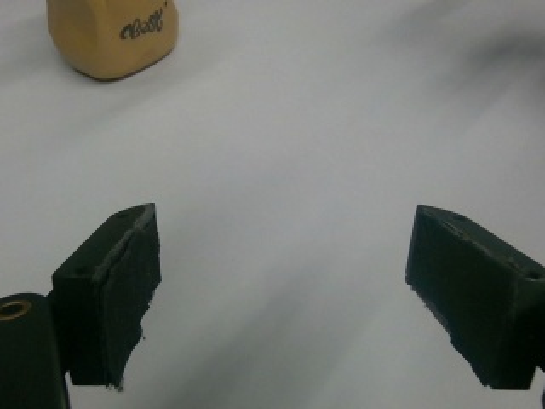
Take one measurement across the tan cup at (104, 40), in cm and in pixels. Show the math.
Real size ≈ 7.8 cm
Edges: (53, 40), (176, 40)
Size in pixels = 176 - 53 = 123 px
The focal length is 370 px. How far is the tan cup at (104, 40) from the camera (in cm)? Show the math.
Depth = focal length * real size / size in pixels = 370 * 7.8 / 123 = 23.5 cm
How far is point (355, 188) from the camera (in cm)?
22.0
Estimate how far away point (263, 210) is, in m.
0.20
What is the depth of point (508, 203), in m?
0.23
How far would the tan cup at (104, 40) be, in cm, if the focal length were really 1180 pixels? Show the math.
Depth = focal length * real size / size in pixels = 1180 * 7.8 / 123 = 74.8 cm
